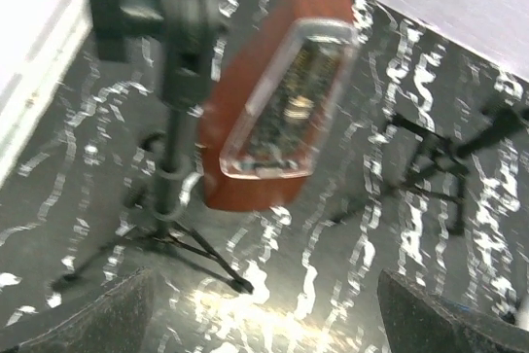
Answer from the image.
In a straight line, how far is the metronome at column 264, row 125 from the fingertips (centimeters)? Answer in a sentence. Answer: The straight-line distance between the gripper tips and the metronome at column 264, row 125 is 15.4 cm.
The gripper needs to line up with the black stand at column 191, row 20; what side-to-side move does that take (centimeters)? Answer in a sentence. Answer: Compared with the fingertips, the black stand at column 191, row 20 sits off to the side by 2.0 cm to the left.
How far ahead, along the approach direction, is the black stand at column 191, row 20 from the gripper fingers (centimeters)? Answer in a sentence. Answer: Depth-wise, along the approach, the black stand at column 191, row 20 lies in front of the fingers by 2.6 cm.
